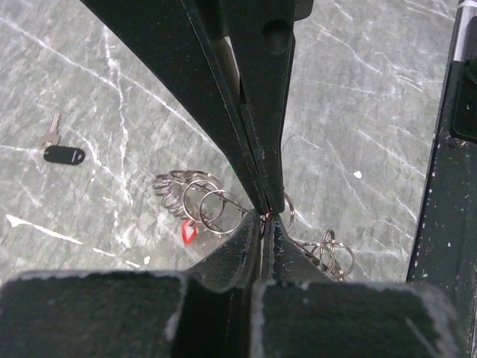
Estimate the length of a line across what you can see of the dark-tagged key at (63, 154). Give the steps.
True span ≈ 4.9 cm
Endpoints: (44, 152), (84, 157)
Apparent span = sqrt((84 - 44)^2 + (157 - 152)^2) = 40 px
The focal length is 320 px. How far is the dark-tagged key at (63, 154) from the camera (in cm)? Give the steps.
Depth = focal length * true span / apparent span = 320 * 4.9 / 40 = 39.2 cm
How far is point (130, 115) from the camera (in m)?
0.406
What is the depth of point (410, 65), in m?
0.422
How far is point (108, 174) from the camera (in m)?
0.374
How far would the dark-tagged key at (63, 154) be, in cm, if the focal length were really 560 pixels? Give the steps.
Depth = focal length * true span / apparent span = 560 * 4.9 / 40 = 68.6 cm
